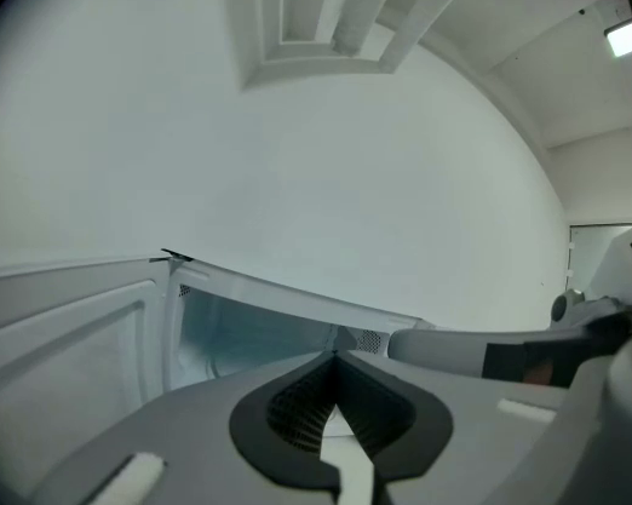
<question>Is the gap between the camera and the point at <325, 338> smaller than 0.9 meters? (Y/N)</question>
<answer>Y.</answer>
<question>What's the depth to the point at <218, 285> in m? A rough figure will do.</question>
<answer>Measured from the camera, the point at <218, 285> is 0.19 meters away.</answer>
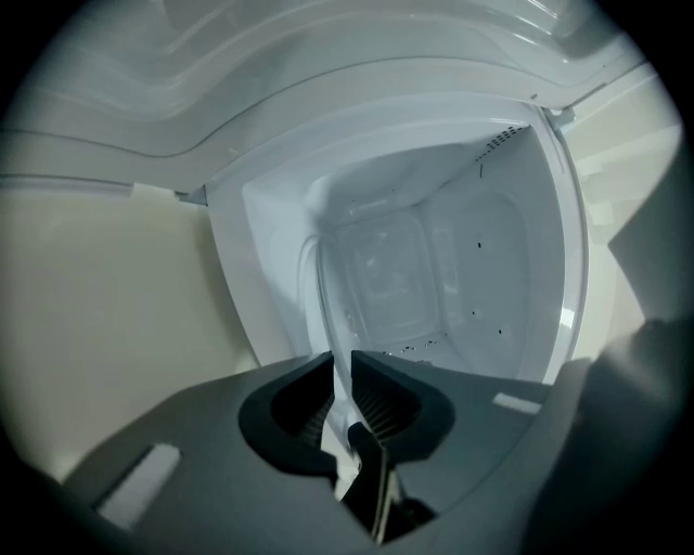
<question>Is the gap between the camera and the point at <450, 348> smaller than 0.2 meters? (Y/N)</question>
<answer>N.</answer>
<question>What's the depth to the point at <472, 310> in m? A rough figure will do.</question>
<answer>Measured from the camera, the point at <472, 310> is 0.22 meters away.</answer>
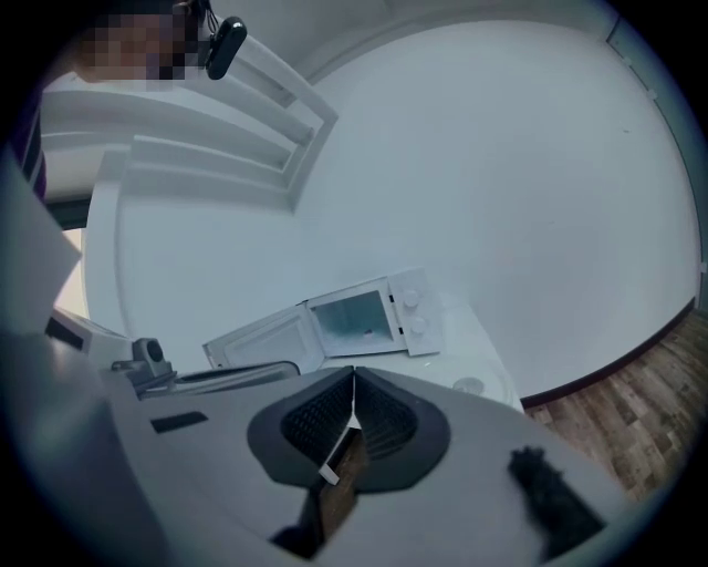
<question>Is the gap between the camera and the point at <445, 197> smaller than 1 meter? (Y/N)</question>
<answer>Y.</answer>
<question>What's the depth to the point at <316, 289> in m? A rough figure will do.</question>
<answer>Measured from the camera, the point at <316, 289> is 1.03 meters away.</answer>
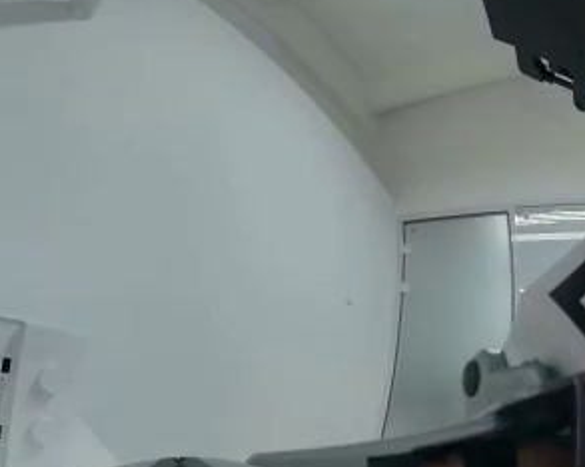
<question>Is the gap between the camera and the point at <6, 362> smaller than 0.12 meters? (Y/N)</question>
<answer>N.</answer>
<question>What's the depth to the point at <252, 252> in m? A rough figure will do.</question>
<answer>Measured from the camera, the point at <252, 252> is 1.20 meters away.</answer>
